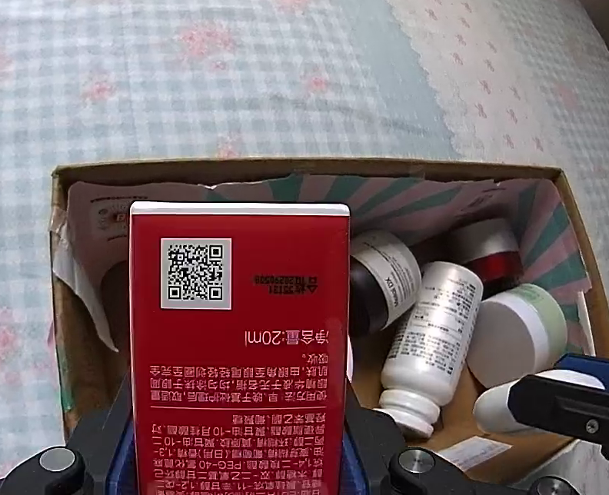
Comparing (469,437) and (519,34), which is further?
(519,34)

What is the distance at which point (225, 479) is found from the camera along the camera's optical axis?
0.080 meters

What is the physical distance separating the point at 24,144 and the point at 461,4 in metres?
0.476

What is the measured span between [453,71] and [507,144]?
8.6 centimetres

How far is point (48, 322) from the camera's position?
0.758 feet

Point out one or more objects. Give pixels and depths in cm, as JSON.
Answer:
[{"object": "open cardboard box", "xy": [589, 277], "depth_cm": 27.6}, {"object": "tall red carton", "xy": [240, 397], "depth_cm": 8.1}]

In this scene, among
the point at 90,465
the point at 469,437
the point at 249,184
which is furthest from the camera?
the point at 469,437

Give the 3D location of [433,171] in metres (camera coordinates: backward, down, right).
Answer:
(-0.245, -0.040, 0.069)

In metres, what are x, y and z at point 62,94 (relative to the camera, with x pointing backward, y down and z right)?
(-0.275, -0.104, -0.158)

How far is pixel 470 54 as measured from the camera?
443mm

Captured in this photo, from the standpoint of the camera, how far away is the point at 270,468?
8.1 centimetres

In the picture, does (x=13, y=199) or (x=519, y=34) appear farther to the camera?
(x=519, y=34)

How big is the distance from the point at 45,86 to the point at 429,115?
303mm

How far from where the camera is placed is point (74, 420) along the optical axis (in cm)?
13.8

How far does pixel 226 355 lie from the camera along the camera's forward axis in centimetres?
8.1

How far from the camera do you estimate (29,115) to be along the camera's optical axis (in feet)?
0.858

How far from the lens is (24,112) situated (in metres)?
0.261

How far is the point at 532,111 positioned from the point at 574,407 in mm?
405
